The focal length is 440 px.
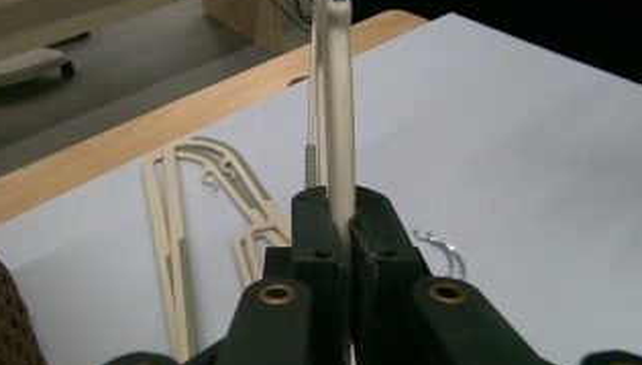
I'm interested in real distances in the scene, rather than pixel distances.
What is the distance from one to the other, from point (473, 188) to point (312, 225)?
1.080 ft

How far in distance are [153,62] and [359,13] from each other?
86.0cm

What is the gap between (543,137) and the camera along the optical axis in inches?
17.34

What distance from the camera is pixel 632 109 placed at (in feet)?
1.538

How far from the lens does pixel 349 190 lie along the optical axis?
0.093 m

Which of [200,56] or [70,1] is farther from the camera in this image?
[200,56]

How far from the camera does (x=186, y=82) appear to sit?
168.3cm

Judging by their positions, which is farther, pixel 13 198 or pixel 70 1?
pixel 70 1

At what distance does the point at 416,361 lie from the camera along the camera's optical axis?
7.4cm

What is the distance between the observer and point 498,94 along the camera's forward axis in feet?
1.617

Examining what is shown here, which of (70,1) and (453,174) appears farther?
(70,1)

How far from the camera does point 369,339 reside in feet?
0.262

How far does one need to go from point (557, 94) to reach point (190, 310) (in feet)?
1.423

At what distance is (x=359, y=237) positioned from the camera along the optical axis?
0.087m

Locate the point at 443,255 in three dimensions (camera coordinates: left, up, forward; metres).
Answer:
(-0.092, -0.056, 0.339)

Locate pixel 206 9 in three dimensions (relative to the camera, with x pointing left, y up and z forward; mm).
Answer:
(543, 819, 2086)

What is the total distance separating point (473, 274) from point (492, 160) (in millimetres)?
133
